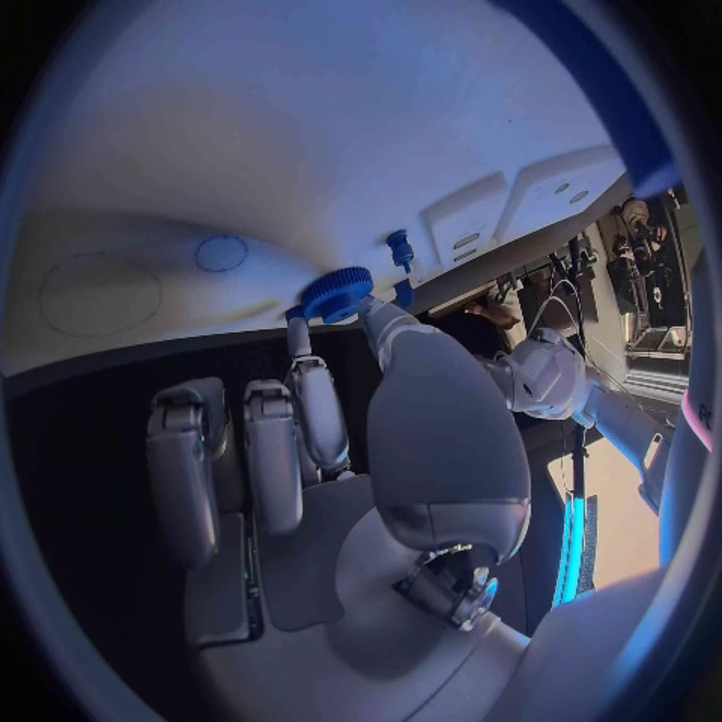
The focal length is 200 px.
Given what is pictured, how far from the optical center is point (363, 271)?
5.70 inches

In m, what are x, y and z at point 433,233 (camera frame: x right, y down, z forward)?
(0.050, -0.065, 0.114)

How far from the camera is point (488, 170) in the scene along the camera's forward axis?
74mm

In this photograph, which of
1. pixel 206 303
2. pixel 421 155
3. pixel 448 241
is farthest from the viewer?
pixel 448 241

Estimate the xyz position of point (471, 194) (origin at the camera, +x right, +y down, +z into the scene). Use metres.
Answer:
(0.064, -0.074, 0.087)

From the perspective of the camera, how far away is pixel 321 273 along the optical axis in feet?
0.43

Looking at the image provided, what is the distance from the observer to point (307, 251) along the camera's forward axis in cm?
10.1

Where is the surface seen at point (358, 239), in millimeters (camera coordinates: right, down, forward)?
(2, -56, 110)

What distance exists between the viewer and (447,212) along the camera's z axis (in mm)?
97

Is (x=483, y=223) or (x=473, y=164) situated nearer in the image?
(x=473, y=164)

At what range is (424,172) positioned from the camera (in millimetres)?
71

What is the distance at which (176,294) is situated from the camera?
0.07m

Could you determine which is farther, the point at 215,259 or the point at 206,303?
the point at 206,303

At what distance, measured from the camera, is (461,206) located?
0.303ft

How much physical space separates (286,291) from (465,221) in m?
0.13

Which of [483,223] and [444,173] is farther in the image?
[483,223]

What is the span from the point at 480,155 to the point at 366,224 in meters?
0.06

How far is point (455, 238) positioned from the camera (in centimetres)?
12.8

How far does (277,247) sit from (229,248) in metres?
0.02

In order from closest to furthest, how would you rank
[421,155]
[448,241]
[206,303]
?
[421,155], [206,303], [448,241]

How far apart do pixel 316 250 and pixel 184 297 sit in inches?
2.92

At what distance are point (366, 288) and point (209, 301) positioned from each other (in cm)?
10.8

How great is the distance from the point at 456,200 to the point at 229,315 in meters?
0.16
